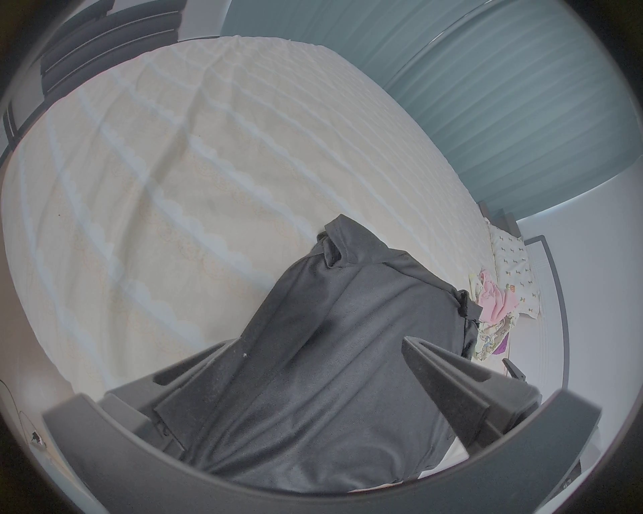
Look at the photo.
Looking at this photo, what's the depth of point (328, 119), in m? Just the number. 0.295
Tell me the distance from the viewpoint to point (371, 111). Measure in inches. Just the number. 17.5
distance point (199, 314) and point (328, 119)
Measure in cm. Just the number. 38.5
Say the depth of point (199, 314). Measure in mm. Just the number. 125
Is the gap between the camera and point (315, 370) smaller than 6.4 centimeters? No
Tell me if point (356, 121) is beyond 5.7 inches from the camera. Yes
